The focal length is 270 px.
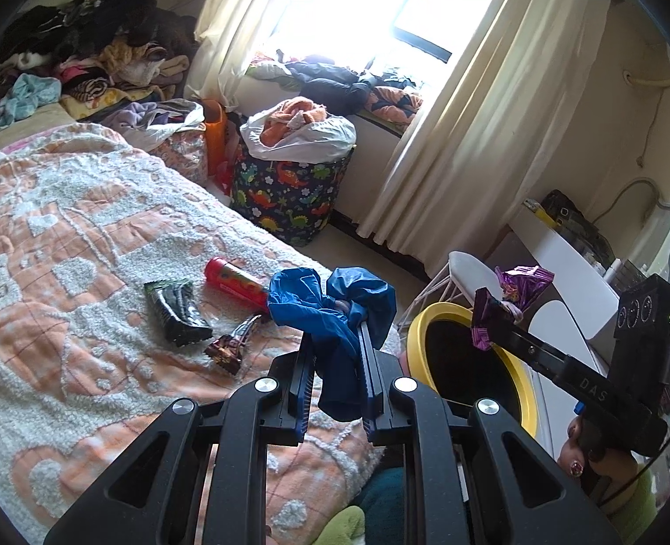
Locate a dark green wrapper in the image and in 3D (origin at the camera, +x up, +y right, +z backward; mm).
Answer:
[177, 309], at (-33, -138, -207)

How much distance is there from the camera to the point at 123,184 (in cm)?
29.5

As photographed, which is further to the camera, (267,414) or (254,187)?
(254,187)

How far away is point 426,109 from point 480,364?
108.3 cm

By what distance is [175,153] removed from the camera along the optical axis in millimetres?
1007

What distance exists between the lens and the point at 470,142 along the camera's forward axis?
1043 millimetres

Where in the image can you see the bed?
(69, 263)

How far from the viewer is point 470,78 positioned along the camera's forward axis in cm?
87.6

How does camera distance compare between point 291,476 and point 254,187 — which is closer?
point 291,476

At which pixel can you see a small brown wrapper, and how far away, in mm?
(232, 346), 215 mm

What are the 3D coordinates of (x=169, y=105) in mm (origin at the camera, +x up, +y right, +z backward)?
(871, -865, -1017)

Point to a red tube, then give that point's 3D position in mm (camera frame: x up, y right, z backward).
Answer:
(234, 281), at (-9, -101, -260)

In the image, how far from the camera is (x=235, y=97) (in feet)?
4.458

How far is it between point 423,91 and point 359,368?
1550mm

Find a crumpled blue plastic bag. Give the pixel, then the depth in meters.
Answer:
(333,311), 0.107 meters

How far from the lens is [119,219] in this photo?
9.94 inches

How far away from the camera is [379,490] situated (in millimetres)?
195

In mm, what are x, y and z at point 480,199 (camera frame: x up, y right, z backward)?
(349, 701, -1140)

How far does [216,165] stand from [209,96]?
45.6cm

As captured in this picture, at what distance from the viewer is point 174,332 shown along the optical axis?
0.628 feet

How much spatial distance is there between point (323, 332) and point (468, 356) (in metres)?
0.440

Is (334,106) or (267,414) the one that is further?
(334,106)
